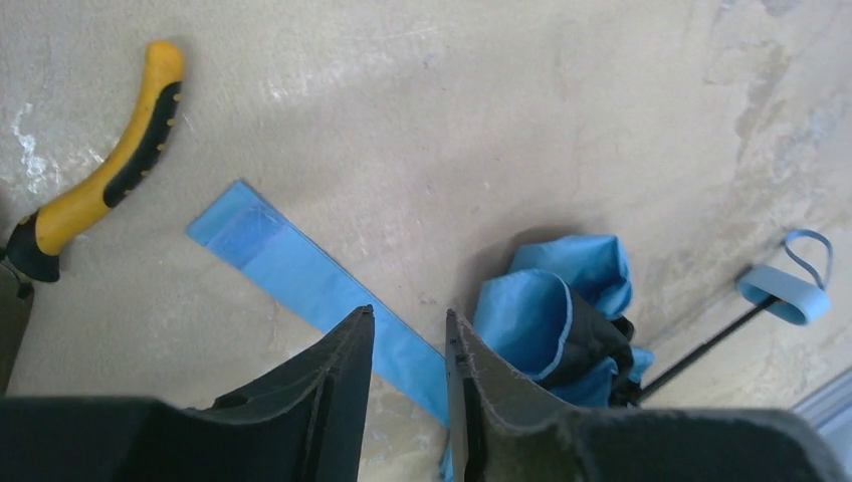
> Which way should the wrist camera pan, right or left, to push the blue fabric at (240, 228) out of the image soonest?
right
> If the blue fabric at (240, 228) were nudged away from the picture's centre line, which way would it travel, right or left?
left
